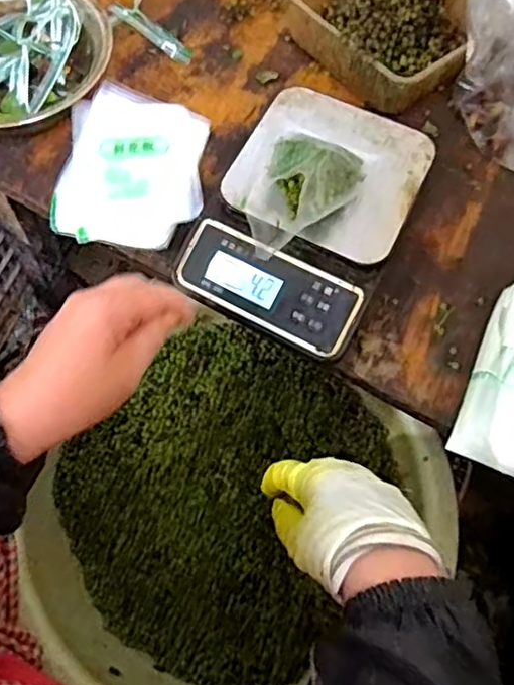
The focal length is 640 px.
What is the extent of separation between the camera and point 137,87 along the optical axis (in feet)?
1.966

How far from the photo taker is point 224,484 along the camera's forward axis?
61.7cm

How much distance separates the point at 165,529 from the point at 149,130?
1.234ft

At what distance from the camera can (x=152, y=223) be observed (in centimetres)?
53.6

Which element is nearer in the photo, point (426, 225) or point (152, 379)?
point (426, 225)

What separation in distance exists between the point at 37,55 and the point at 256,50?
0.219 m

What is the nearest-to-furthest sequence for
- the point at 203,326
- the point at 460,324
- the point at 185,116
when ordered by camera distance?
the point at 460,324
the point at 185,116
the point at 203,326

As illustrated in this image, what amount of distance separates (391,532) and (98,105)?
44.1 centimetres

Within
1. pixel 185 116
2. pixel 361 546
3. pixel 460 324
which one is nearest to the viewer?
pixel 361 546

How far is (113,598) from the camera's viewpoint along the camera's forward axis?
0.615 meters

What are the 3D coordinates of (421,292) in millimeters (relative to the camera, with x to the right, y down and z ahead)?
(134, -43, 540)

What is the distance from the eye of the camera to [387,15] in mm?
584

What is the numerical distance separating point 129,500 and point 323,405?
0.681 ft

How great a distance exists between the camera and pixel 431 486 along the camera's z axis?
576 mm

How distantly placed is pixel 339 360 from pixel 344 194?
0.128 m

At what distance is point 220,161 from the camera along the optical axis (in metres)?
0.574

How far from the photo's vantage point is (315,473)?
43.5 centimetres

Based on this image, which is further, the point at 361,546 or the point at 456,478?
the point at 456,478

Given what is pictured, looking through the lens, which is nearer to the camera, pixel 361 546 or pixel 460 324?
pixel 361 546

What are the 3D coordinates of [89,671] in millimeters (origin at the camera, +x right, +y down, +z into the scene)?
(-134, 258, 515)

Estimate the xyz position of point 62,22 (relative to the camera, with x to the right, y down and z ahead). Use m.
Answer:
(-0.187, -0.308, 0.572)

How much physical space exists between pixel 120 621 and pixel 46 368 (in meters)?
0.365

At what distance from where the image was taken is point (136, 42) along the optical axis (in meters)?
0.620
